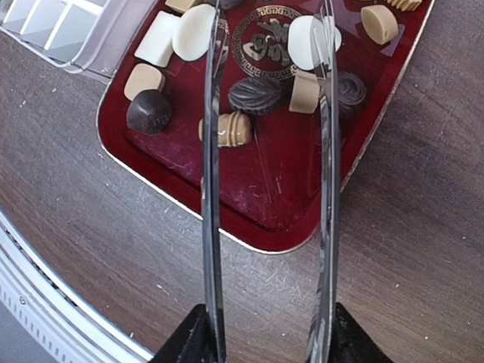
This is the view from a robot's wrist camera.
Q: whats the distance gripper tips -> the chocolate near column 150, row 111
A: about 12.9 centimeters
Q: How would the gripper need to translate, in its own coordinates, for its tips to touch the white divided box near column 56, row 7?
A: left by 16.8 centimeters, up by 13.8 centimeters, forward by 13.6 centimeters
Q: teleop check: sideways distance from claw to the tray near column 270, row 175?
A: right by 0.2 centimeters
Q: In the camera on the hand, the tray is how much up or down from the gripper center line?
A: up by 0.9 centimeters
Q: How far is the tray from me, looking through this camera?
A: about 18.0 centimeters
